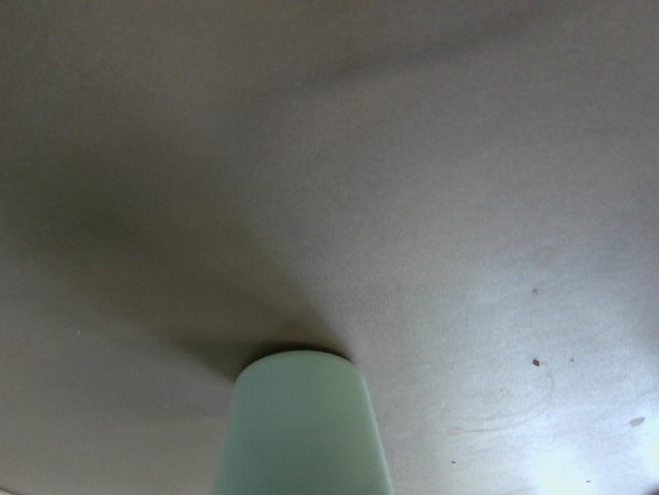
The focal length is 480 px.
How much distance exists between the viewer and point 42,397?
8.50 inches

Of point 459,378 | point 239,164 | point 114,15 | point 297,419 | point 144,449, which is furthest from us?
point 144,449

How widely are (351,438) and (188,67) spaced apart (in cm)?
13.2

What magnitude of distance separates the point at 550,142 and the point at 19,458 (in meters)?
0.310

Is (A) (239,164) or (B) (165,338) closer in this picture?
(A) (239,164)

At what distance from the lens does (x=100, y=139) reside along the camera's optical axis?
11.9 cm

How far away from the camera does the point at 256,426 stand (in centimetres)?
17.1

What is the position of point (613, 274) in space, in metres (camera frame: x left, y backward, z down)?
(-0.101, -0.170, 0.010)

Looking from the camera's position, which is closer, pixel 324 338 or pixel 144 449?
pixel 324 338

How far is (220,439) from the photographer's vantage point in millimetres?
260

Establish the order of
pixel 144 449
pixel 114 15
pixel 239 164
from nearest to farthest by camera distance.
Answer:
1. pixel 114 15
2. pixel 239 164
3. pixel 144 449

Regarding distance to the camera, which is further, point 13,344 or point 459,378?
point 459,378

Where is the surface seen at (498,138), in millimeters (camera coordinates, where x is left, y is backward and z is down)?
(-44, -125, -28)

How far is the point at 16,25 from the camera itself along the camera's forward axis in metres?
0.098

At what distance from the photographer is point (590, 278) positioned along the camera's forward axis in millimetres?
171

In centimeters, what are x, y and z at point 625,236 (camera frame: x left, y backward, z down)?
(-9.7, -15.6, -0.3)

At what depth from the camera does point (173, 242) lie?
147mm

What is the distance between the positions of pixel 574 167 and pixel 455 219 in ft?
0.116

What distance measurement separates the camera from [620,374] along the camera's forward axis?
0.748 ft

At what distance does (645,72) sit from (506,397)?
0.172m

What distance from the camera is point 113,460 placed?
0.275 m

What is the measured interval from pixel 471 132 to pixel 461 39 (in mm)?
25

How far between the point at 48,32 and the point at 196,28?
0.101 ft
